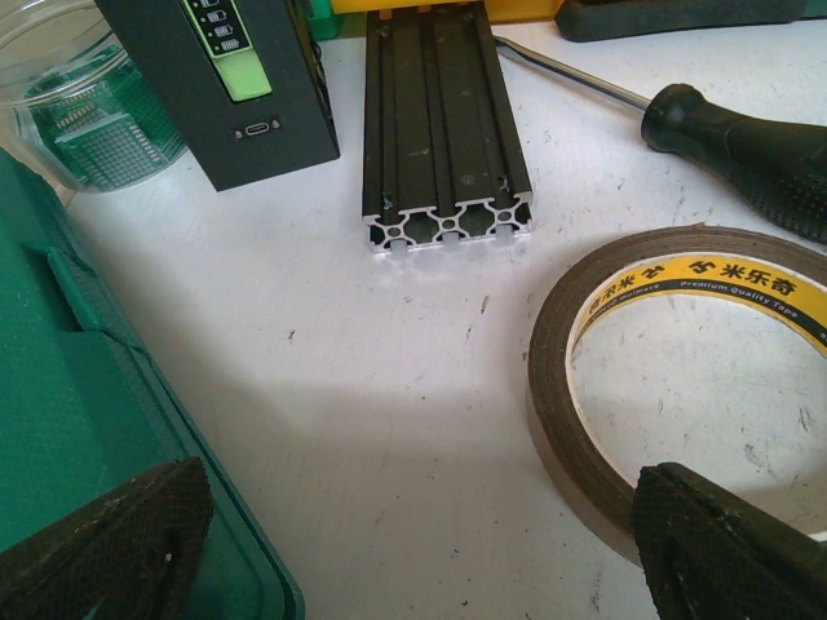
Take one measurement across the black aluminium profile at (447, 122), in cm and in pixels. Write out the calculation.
Real span ≈ 5.9 cm
Endpoints: (365, 133), (512, 114)
Span in the image = √((512 − 365)² + (133 − 114)²) = 148 px
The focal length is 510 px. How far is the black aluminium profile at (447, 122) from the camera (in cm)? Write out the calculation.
Distance from the camera = focal length × real span ÷ span in the image = 510 × 5.9 ÷ 148 = 20.3 cm
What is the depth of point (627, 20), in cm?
23.4
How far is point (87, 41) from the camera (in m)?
0.242
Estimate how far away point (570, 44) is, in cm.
24.8
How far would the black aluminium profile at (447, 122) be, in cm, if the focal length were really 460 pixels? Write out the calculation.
Distance from the camera = focal length × real span ÷ span in the image = 460 × 5.9 ÷ 148 = 18.3 cm
